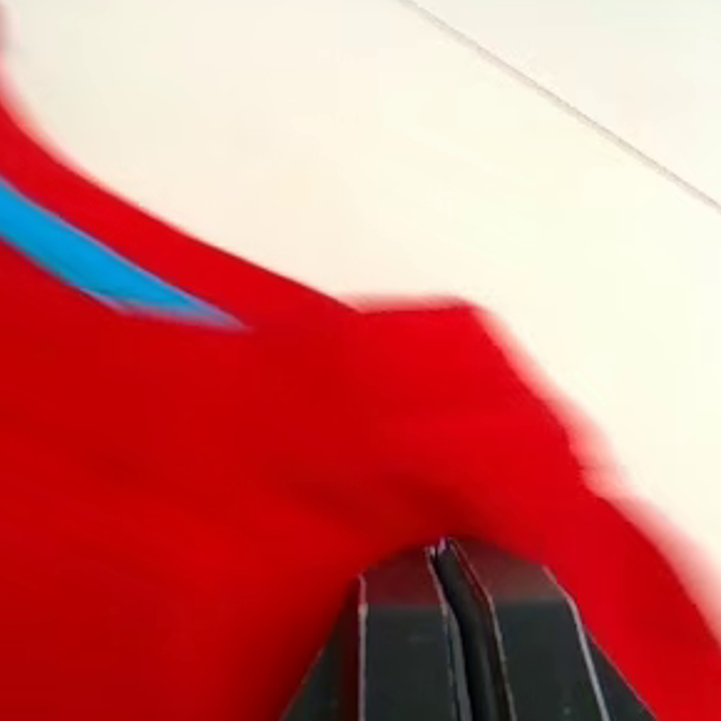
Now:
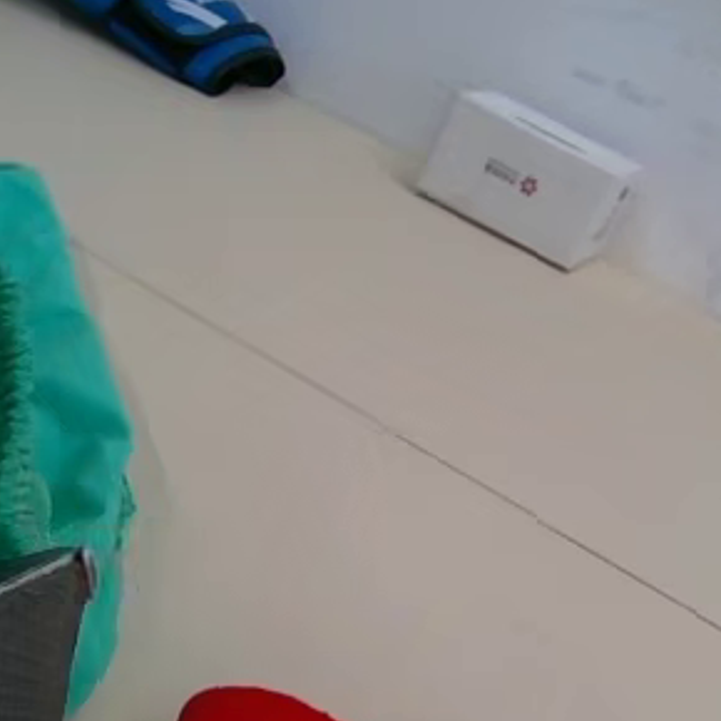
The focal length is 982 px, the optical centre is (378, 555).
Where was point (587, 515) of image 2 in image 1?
out of view
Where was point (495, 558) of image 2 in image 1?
out of view
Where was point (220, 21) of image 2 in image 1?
out of view
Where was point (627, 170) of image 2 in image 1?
out of view
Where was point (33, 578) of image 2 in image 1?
on the gripper
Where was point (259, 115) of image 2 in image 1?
out of view
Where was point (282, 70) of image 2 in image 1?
out of view
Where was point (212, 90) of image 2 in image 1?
out of view
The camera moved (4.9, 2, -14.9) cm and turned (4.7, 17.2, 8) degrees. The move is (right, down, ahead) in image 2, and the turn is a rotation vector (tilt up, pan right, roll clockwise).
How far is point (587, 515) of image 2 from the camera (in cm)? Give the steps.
In image 1: out of view, so can't triangulate
Estimated depth ≈ 37.6 cm
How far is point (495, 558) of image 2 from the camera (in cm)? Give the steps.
In image 1: out of view, so can't triangulate
Estimated depth ≈ 32.9 cm
